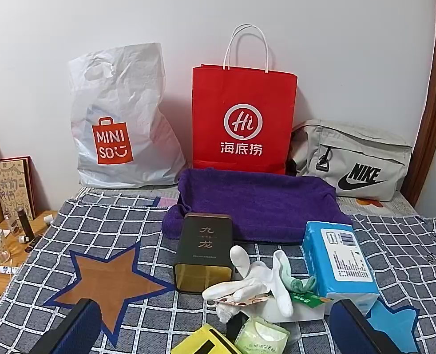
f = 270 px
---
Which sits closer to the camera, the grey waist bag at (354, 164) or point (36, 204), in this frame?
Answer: the grey waist bag at (354, 164)
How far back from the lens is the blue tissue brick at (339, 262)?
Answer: Roughly 360 millimeters from the viewpoint.
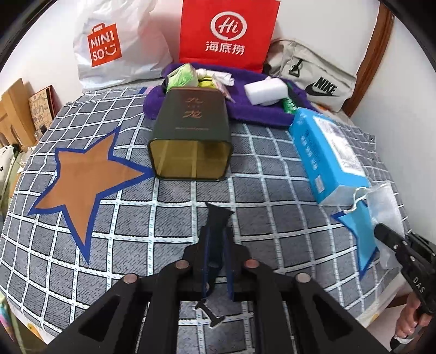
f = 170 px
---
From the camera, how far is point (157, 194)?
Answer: Estimated at 173 millimeters.
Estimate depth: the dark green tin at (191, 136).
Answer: 141 millimeters or so.
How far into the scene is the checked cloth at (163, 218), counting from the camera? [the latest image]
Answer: It's about 160 millimeters away.
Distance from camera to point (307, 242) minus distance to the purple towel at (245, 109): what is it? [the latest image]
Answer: That's about -74 millimeters.
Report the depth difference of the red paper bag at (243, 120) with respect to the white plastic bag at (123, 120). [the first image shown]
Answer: The red paper bag at (243, 120) is farther by 90 millimeters.
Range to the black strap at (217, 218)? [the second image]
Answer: Around 163 millimeters.
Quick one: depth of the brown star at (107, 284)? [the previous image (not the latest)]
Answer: Looks like 364 millimeters.
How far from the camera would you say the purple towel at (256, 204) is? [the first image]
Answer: Its depth is about 583 millimeters.
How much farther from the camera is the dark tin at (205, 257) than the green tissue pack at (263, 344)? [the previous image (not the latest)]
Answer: Close to 84 millimeters.
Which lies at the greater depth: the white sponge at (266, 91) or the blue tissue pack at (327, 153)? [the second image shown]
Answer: I'd go with the white sponge.
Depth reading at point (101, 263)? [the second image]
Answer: Somewhere near 123 millimeters.
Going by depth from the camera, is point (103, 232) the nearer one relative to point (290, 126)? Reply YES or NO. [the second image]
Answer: YES
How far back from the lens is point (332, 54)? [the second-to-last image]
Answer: It's 637 millimeters away.
